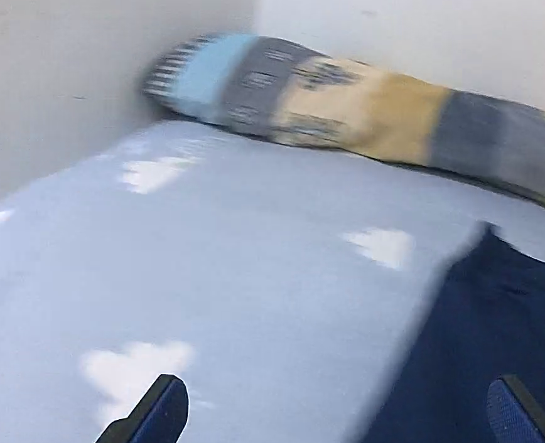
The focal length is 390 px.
pixel (x=150, y=135) z-depth: 76.9 centimeters.
camera range to pixel (x=278, y=36): 114.8 centimeters.
nearer to lens (pixel (x=212, y=310) / pixel (x=281, y=41)): Pixel (x=212, y=310).
